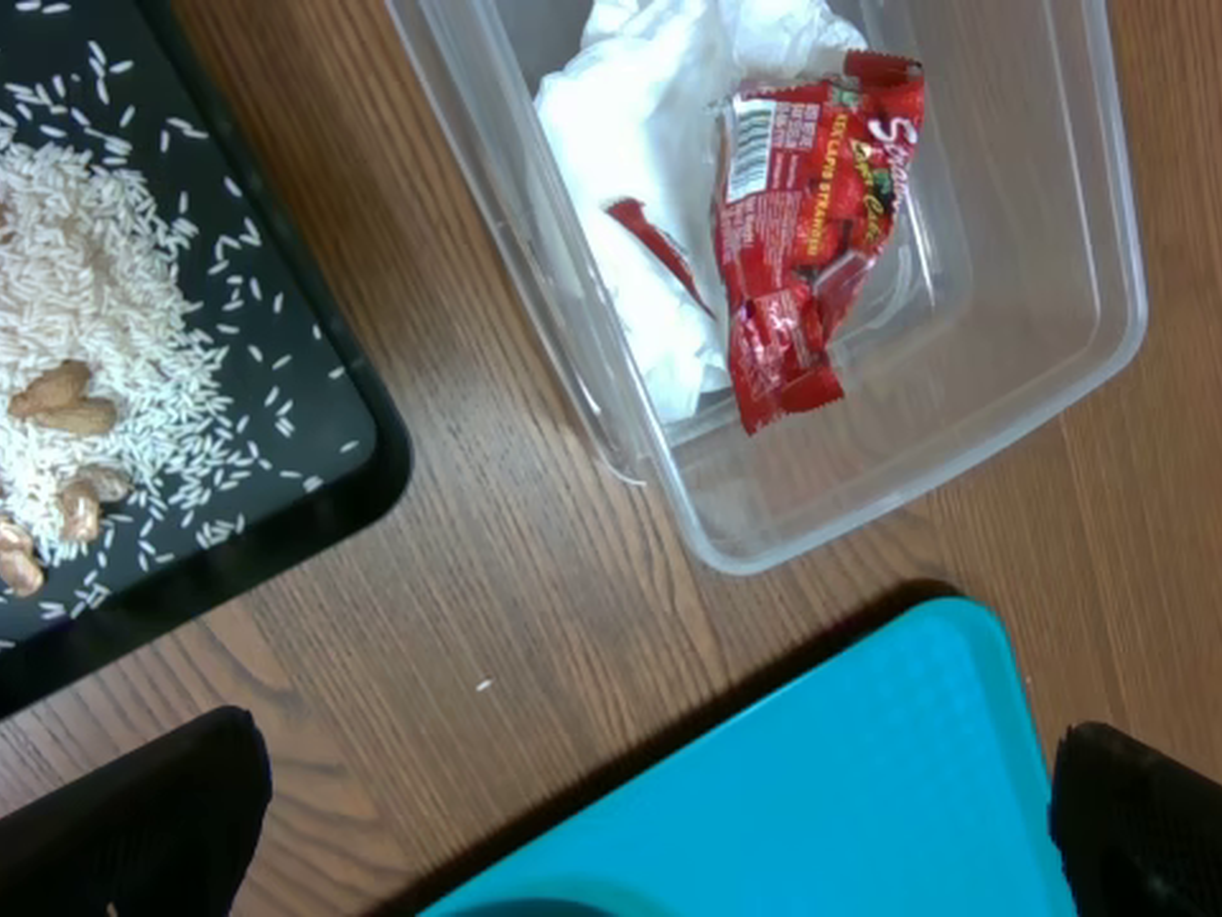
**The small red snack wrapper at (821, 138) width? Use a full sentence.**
To fit around the small red snack wrapper at (821, 138), the fingers should spread 2.4 inches.

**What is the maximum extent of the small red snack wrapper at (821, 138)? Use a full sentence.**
At full length, the small red snack wrapper at (821, 138) measures close to 4.5 inches.

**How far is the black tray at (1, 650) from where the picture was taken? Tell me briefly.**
The black tray at (1, 650) sits 10.8 inches from the camera.

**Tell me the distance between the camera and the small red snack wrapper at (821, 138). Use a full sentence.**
The camera is separated from the small red snack wrapper at (821, 138) by 10.5 inches.

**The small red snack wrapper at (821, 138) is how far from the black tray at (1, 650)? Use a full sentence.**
The actual distance between the black tray at (1, 650) and the small red snack wrapper at (821, 138) is close to 12.6 inches.

